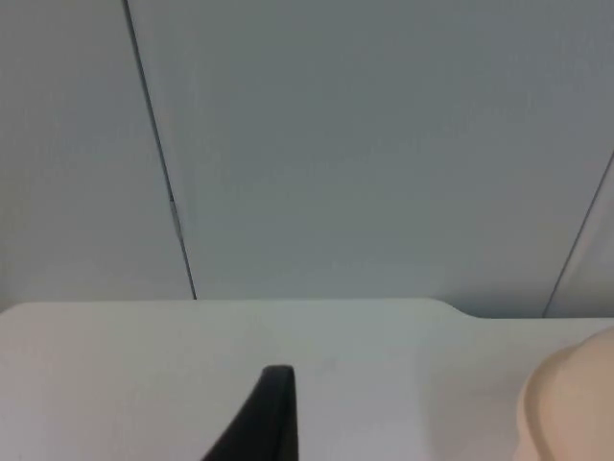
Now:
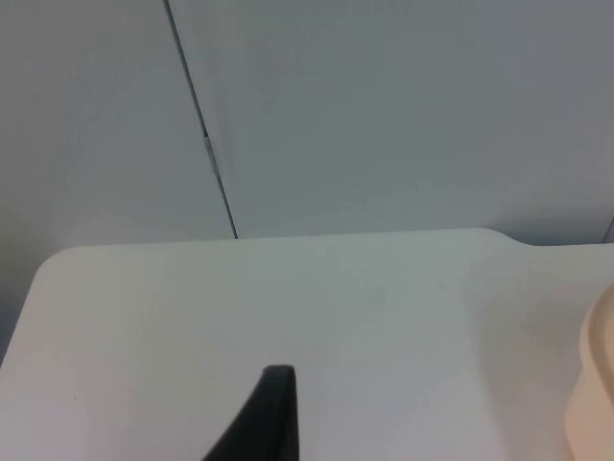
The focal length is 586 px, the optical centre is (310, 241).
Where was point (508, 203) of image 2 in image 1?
[455, 275]
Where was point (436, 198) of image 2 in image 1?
[389, 268]
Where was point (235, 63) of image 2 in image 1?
[204, 136]
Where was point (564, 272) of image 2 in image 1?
[506, 343]
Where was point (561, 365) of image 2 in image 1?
[502, 433]
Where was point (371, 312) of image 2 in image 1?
[324, 377]
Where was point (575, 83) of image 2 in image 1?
[513, 170]
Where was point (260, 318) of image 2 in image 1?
[214, 380]
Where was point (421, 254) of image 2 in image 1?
[373, 321]
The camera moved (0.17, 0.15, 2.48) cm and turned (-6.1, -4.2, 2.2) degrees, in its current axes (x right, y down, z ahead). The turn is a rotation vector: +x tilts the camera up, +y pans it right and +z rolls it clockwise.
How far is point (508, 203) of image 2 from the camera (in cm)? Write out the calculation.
In image 1: (455, 275)
Lens distortion: small
Without the rotation = (455, 275) rotated by (6.1, 4.2, -2.2) degrees = (502, 206)
Disparity in x = 502 - 508 = -6 px, too small to triangulate
Depth ~ 60.2 cm
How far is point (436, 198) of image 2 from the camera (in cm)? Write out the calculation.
In image 1: (389, 268)
Lens distortion: small
Without the rotation = (389, 268) rotated by (6.1, 4.2, -2.2) degrees = (433, 202)
Disparity in y = 202 - 198 = 4 px, too small to triangulate
Depth ~ 59.6 cm
